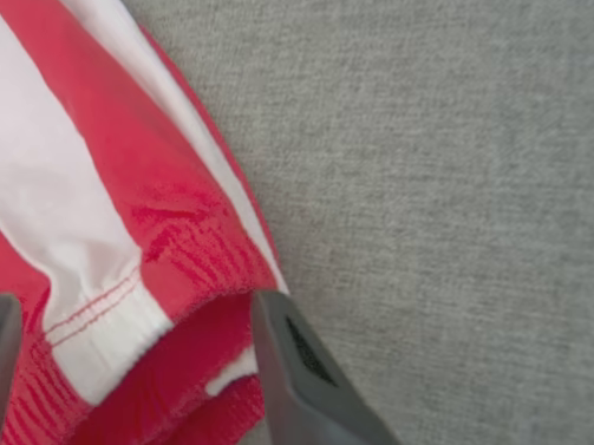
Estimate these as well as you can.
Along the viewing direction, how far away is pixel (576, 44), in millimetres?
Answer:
roughly 140 mm
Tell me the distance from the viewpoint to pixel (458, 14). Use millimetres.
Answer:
roughly 150 mm
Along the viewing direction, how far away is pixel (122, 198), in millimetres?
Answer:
roughly 119 mm
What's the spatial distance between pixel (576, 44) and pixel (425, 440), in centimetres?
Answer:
roughly 8.6 cm
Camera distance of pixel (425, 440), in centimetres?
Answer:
roughly 12.7 cm
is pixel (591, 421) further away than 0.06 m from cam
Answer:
yes
